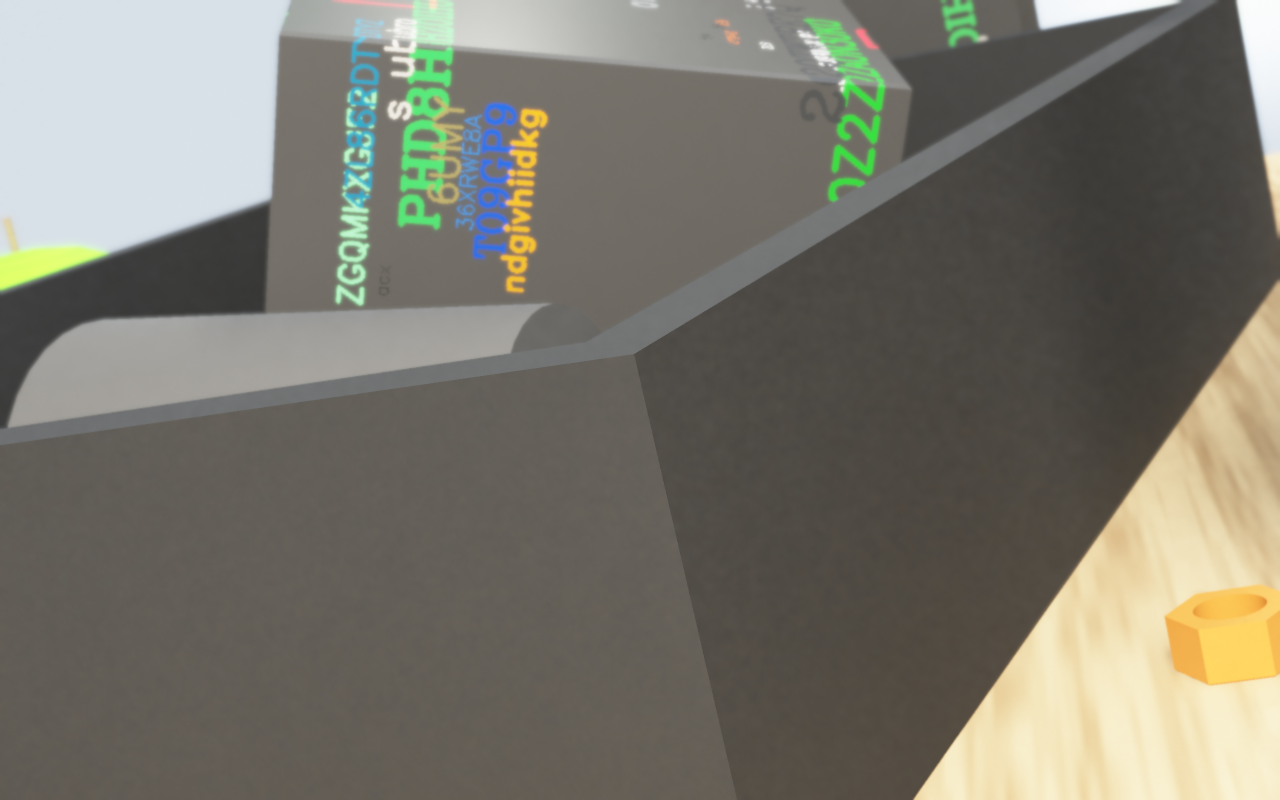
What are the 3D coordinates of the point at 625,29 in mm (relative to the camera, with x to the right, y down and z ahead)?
(-3, -75, 451)

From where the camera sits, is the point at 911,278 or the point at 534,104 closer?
the point at 911,278

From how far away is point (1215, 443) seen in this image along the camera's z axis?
1.431ft

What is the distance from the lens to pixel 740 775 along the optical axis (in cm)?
25.0

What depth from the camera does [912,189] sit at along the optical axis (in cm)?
32.6

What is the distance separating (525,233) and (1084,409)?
0.375 feet

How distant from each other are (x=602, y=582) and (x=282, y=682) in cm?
4.7

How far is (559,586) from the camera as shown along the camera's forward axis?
0.250 metres

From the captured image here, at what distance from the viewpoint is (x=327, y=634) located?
265 millimetres

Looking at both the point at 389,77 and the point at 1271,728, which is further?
the point at 389,77

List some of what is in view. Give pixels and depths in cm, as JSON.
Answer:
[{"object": "nut", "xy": [1227, 635], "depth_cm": 31.0}]

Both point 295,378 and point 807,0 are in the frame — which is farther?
point 807,0

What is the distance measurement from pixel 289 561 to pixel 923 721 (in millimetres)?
93

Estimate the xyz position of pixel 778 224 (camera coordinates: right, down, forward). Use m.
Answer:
(0.027, -0.035, 0.438)

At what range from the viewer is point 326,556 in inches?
10.33

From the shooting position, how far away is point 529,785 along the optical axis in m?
0.259

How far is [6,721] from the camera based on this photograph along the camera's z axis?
0.291m

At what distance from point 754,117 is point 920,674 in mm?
156
